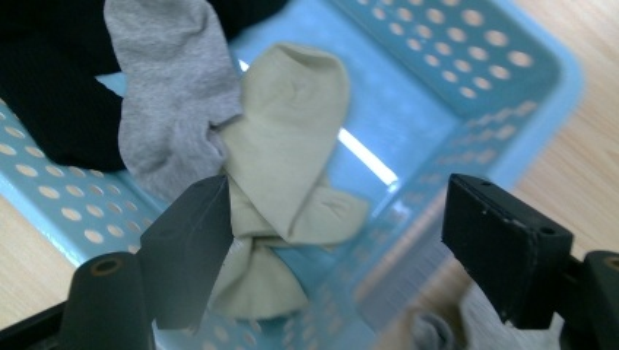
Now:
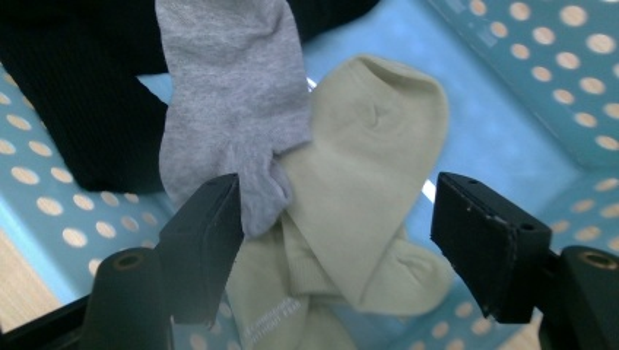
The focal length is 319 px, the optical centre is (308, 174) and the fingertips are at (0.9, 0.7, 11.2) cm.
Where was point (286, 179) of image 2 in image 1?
[222, 143]
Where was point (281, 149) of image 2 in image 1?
[217, 122]
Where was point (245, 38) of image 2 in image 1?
[180, 36]
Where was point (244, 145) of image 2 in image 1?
[187, 120]
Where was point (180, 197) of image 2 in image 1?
[138, 170]
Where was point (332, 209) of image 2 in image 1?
[263, 166]
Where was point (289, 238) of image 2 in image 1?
[233, 194]
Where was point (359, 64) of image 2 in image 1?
[278, 51]
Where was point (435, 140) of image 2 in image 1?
[341, 104]
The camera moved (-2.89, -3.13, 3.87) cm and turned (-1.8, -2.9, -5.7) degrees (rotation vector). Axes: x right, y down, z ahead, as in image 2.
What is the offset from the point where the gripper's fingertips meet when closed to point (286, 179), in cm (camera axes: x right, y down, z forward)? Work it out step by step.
Same point in image 1: (222, 143)
Lens distortion: small
Corrected for the turn = (222, 143) rotated by (1.8, 2.9, 5.7) degrees = (243, 126)
Shift in y = 126 - 179 = -53 px
Pixels from centre = 126 - 174 = -48 px
Depth = (focal length × move down - pixels from centre × move ahead) / shift = (319 × (-3.13) - (-48) × 3.87) / (-53) = (-998.47 - (-185.76)) / (-53) = -812.71 / (-53) = 15.3 cm
Right of the camera = (x - centre x) × depth / focal length = (286 - 308) × 15.3 / 319 = -1.1 cm
Down from the camera = (y - centre y) × depth / focal length = (179 - 174) × 15.3 / 319 = 0.2 cm
Offset = (right, down, depth) - fingertips = (-1.1, 0.2, 15.3) - (0.9, 0.7, 11.2) = (-2.0, -0.5, 4.1) cm
Between the fingers? no
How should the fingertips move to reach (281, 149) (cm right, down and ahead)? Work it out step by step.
Same point in image 1: (217, 122)
Lens distortion: small
Corrected for the turn = (217, 122) rotated by (1.8, 2.9, 5.7) degrees = (240, 104)
Shift in y = 104 - 149 = -45 px
Pixels from centre = 104 - 174 = -70 px
Depth = (focal length × move down - pixels from centre × move ahead) / shift = (319 × (-3.13) - (-70) × 3.87) / (-45) = (-998.47 - (-270.9)) / (-45) = -727.57 / (-45) = 16.2 cm
Right of the camera = (x - centre x) × depth / focal length = (281 - 308) × 16.2 / 319 = -1.4 cm
Down from the camera = (y - centre y) × depth / focal length = (149 - 174) × 16.2 / 319 = -1.3 cm
Offset = (right, down, depth) - fingertips = (-1.4, -1.3, 16.2) - (0.9, 0.7, 11.2) = (-2.3, -2.0, 5.0) cm
Between the fingers? no
